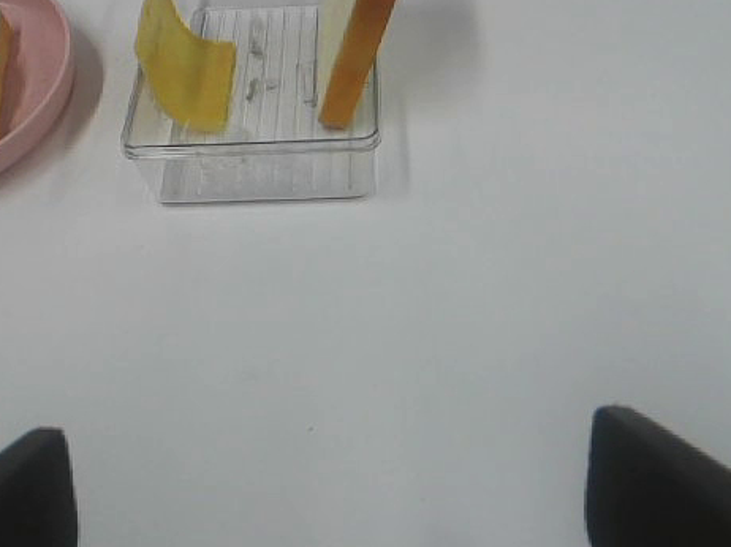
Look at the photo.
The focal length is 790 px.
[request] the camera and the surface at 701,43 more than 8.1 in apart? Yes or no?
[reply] Yes
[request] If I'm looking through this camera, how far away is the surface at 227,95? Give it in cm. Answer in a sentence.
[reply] The distance between the lens and the surface at 227,95 is 48.5 cm.
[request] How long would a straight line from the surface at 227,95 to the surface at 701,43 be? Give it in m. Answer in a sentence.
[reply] Measured in 3D, the distance from the surface at 227,95 to the surface at 701,43 is 0.293 m.
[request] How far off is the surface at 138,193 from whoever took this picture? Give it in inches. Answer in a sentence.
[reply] The range from the camera to the surface at 138,193 is 17.6 in.
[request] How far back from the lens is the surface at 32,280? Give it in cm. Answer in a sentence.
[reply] From where the picture was taken, the surface at 32,280 is about 41.4 cm away.
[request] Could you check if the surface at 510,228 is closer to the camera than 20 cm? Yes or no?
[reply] No
